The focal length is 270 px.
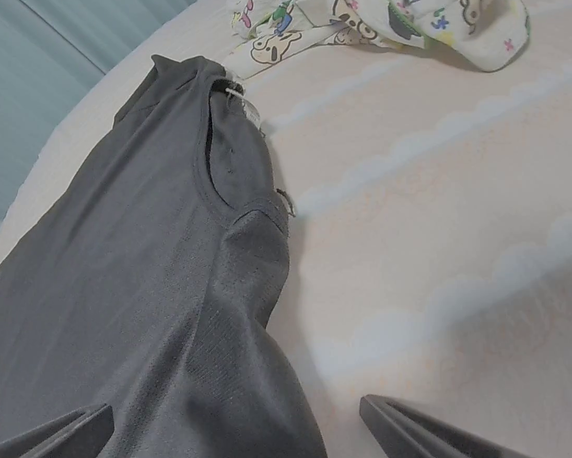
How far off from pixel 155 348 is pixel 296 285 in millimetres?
82

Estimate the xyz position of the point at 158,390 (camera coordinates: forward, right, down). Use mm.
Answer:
(105, -59, 77)

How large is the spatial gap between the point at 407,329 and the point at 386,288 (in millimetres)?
18

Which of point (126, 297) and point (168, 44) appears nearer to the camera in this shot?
point (126, 297)

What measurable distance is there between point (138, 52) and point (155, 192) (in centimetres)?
93.1

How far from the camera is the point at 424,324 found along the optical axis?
9.3 cm

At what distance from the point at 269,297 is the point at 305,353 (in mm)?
27

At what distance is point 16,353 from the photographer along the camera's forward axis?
176mm

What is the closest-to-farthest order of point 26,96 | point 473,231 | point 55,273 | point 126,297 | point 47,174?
point 473,231 → point 126,297 → point 55,273 → point 47,174 → point 26,96

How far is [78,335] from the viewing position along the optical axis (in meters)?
0.15

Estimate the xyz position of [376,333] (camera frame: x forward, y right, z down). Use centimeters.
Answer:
(9.8, 3.6, 3.8)

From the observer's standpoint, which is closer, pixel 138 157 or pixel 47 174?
pixel 138 157

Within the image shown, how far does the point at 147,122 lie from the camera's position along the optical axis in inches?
10.99

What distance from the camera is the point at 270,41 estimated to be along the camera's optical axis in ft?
0.77

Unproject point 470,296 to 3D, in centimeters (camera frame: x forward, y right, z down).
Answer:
(9.2, 7.0, 2.2)

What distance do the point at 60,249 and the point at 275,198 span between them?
0.27 meters

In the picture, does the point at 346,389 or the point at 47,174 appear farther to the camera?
the point at 47,174

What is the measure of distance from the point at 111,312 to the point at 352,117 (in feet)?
0.67

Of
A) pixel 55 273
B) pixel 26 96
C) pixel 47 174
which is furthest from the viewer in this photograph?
pixel 26 96

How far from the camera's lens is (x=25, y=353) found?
16.8 centimetres

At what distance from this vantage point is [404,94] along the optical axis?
0.528ft

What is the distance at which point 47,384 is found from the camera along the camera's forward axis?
0.14 m

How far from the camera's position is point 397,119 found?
152 millimetres
